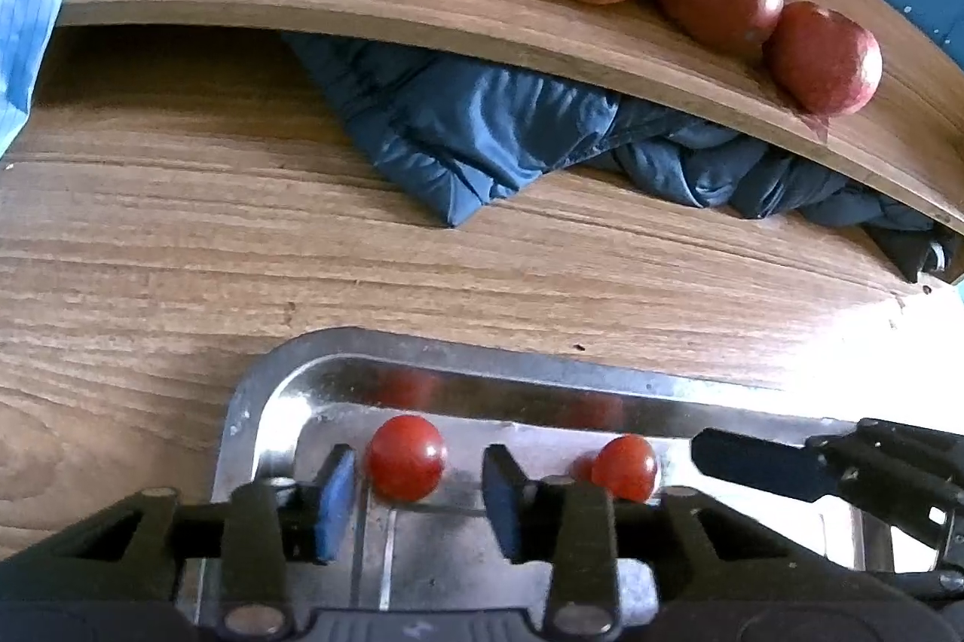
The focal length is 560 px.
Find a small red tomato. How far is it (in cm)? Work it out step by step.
Position in the image: (407, 453)
Endpoints: (386, 496), (425, 419)
Span in the image = sqrt((425 - 386)^2 + (496 - 419)^2) = 86 px
Physical span ≈ 2.6 cm
Depth = focal length * physical span / span in the image = 560 * 2.6 / 86 = 16.9 cm
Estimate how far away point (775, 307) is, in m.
0.25
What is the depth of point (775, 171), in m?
0.25
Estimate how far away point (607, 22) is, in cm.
21.3
